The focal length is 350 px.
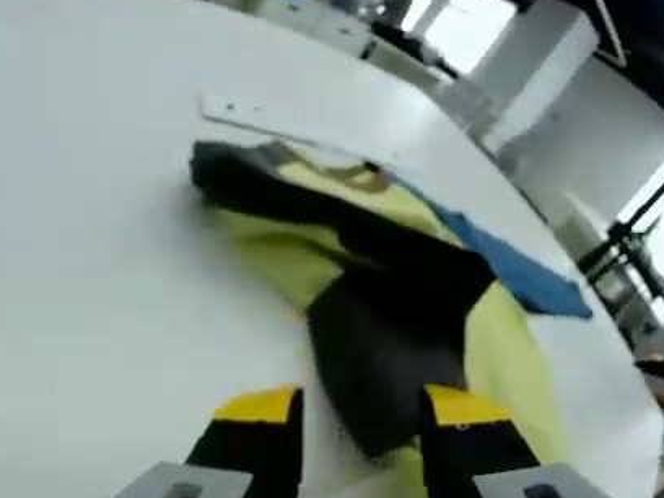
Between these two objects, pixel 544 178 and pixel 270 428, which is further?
pixel 544 178

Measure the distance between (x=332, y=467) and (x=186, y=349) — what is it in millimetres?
86

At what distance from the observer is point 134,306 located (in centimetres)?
14.5

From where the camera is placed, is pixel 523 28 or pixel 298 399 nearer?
pixel 298 399

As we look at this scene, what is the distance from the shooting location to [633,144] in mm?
2797

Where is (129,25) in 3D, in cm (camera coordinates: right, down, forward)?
(-31.2, -33.0, 36.9)

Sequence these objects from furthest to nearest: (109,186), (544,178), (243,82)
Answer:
(544,178) > (243,82) > (109,186)

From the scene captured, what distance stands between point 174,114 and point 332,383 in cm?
25.7

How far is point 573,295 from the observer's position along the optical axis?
0.467 m

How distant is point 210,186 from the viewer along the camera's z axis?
7.48 inches

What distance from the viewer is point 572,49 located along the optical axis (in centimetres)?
276.9

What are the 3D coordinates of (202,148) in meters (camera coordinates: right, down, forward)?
(-0.076, -0.057, 0.185)

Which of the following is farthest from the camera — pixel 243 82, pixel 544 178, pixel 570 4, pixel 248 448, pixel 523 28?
pixel 544 178

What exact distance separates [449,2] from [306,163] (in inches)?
224.88

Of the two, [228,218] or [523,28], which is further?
[523,28]

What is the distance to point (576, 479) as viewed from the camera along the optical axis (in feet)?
0.157

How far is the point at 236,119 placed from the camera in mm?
311

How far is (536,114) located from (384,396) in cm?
444.6

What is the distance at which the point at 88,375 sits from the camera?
11.1 cm

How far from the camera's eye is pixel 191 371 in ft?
0.456

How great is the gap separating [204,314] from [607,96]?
4933 mm

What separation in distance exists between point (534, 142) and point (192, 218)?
15.656 ft

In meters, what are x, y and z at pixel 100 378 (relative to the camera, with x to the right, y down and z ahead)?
(-0.098, 0.054, 0.113)
